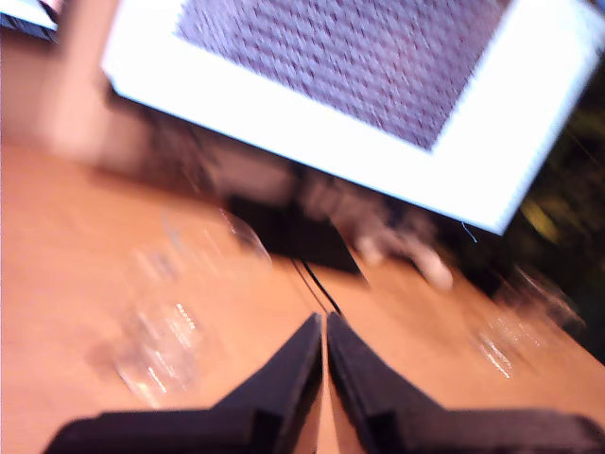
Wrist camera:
the point at (271, 213) z-depth ... 25.0 inches.
d(the point at (271, 213), the point at (278, 301)) ... 8.6 inches.
the point at (542, 153) distance to camera ... 23.4 inches.
depth reading for the point at (278, 301) ... 17.4 inches.
true distance the point at (122, 61) to the point at (181, 426) ... 17.5 inches.
the point at (181, 426) vs the point at (542, 234) closest ... The point at (181, 426).
true distance the point at (542, 234) to the point at (472, 130) ... 9.7 inches.
